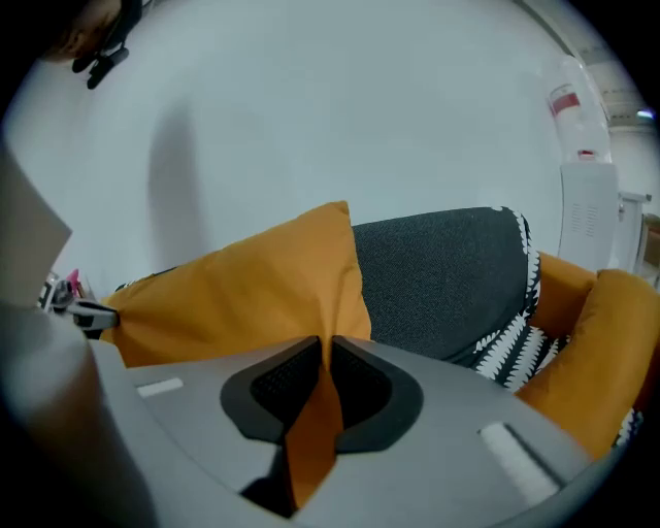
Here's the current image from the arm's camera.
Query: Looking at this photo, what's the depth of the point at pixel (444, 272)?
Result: 24.8cm
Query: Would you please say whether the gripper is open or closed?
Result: Closed on the orange fabric.
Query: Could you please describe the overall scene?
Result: A gripper with dark fingertips is holding a piece of orange fabric that looks like a cushion or its cover. Behind it are a dark grey surface, some black and white patterned fabric and more orange upholstery, like part of a sofa. A large, plain white surface fills much of the background, with some white equipment at the right.
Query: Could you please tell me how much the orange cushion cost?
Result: Sorry, the photo can't tell me.
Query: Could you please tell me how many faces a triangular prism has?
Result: A triangular prism has five faces.
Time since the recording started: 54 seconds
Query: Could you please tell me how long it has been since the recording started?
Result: It has been 54 seconds since the recording started.
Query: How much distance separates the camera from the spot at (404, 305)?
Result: 26.0cm
